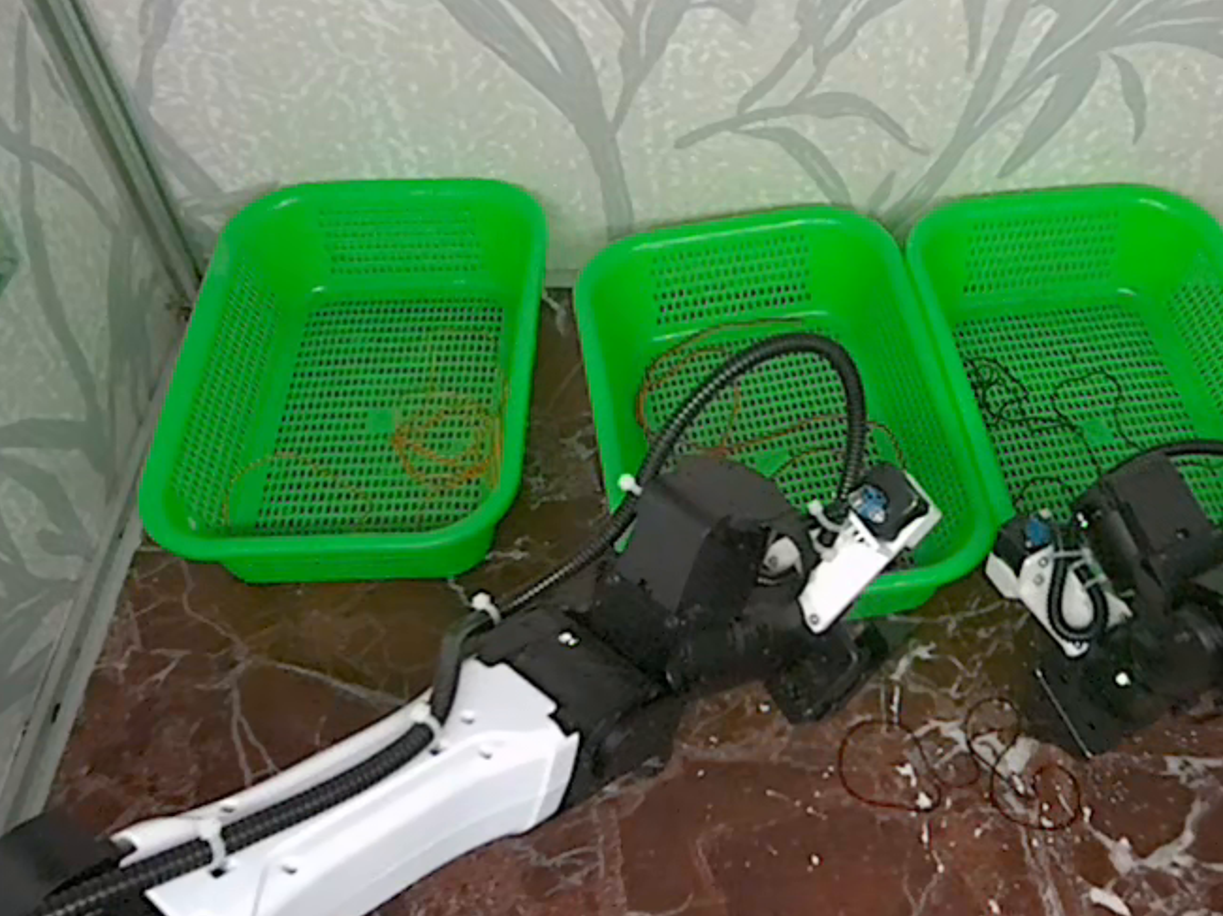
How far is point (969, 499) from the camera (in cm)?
98.0
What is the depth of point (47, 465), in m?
1.061
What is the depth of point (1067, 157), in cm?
118.9
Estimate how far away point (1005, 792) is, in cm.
93.1
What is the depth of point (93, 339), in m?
1.132
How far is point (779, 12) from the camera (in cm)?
107.9
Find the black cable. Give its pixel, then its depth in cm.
(1028, 395), 114.2 cm
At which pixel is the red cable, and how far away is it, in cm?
(644, 392), 115.9 cm
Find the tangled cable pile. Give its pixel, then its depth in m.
(958, 764), 0.950 m
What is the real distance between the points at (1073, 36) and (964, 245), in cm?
19.1
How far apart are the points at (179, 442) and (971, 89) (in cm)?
67.3
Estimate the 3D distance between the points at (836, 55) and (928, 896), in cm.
63.7
